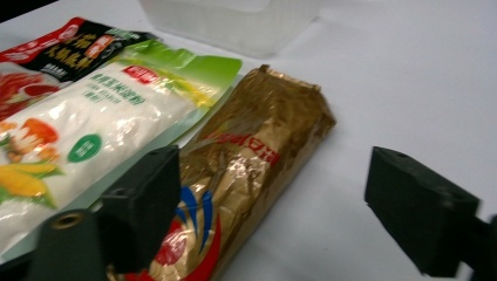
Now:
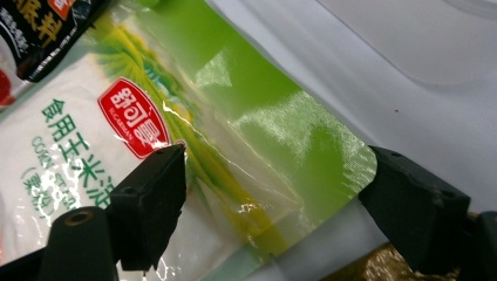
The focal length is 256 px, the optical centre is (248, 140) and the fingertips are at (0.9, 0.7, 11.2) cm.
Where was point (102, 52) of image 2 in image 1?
[121, 62]
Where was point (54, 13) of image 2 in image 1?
[88, 57]
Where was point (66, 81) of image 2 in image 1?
[102, 69]
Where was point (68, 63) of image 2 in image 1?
[103, 66]
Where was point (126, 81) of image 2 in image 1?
[135, 65]
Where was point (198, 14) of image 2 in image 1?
[165, 53]
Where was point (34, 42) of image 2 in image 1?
[72, 70]
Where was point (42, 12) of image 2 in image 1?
[80, 58]
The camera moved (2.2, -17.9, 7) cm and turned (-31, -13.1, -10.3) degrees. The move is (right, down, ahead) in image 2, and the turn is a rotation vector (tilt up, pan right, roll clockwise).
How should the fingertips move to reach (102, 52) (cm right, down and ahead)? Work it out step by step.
Match in image 1: (121, 62)
Lens distortion: small
With the camera's turn undone = (121, 62) rotated by (31, 13.1, 10.3) degrees = (187, -151)
Shift in y = -151 - 52 = -203 px
Pixels from centre = -151 - 140 = -291 px
Depth = (focal length · move down - pixels from centre · move ahead) / shift = (256 · (-17.9) - (-291) · 7) / (-203) = (-4582.4 - (-2037)) / (-203) = -2545.4 / (-203) = 12.5 cm
Right of the camera = (x - centre x) · depth / focal length = (102 - 248) · 12.5 / 256 = -7.1 cm
Down from the camera = (y - centre y) · depth / focal length = (52 - 140) · 12.5 / 256 = -4.3 cm
Offset = (right, down, depth) - fingertips = (-7.1, -4.3, 12.5) - (0.9, 0.7, 11.2) = (-8.0, -5.0, 1.3) cm
Would closing now pinch that exact spot? no
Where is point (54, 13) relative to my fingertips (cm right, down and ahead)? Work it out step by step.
Match in image 1: (88, 57)
Lens distortion: small
With the camera's turn undone = (88, 57) rotated by (31, 13.1, 10.3) degrees = (147, -162)
Shift in y = -162 - 13 = -175 px
Pixels from centre = -162 - 140 = -302 px
Depth = (focal length · move down - pixels from centre · move ahead) / shift = (256 · (-17.9) - (-302) · 7) / (-175) = (-4582.4 - (-2114)) / (-175) = -2468.4 / (-175) = 14.1 cm
Right of the camera ≈ -10.8 cm
Down from the camera ≈ -7.1 cm
Offset = (right, down, depth) - fingertips = (-10.8, -7.1, 14.1) - (0.9, 0.7, 11.2) = (-11.7, -7.8, 2.9) cm
Would closing now pinch that exact spot? no
